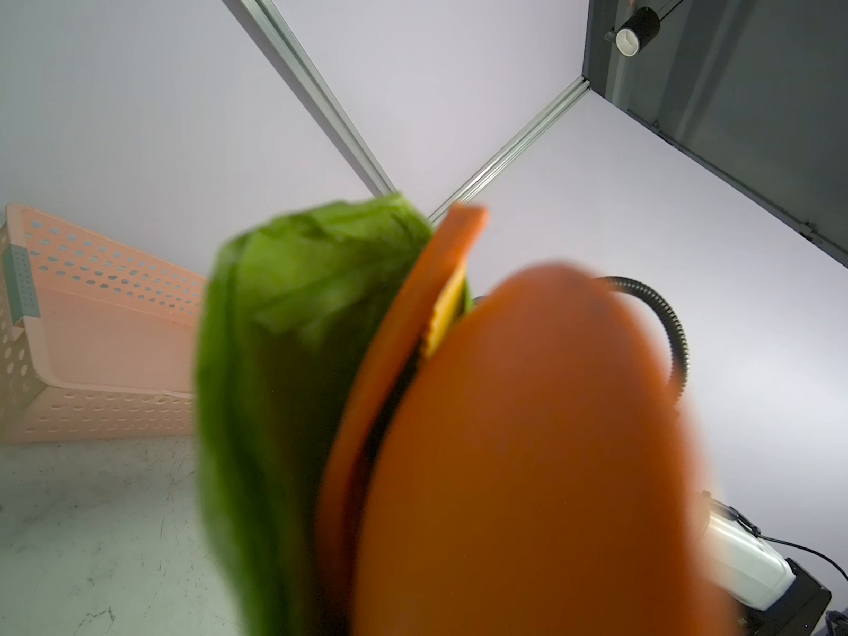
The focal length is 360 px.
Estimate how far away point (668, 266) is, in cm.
75.6
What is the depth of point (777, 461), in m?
0.64
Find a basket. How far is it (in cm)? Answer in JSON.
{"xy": [89, 310], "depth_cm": 43.2}
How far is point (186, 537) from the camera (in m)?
0.36
